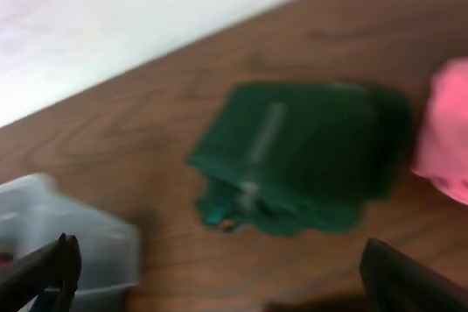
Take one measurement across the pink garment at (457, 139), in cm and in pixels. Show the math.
Physical size ≈ 10.9 cm
Edge pixels: (457, 59), (457, 201)
Size in pixels = 201 - 59 = 142 px
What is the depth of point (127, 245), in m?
0.304
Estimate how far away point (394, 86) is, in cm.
26.2
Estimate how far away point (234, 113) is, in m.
0.281
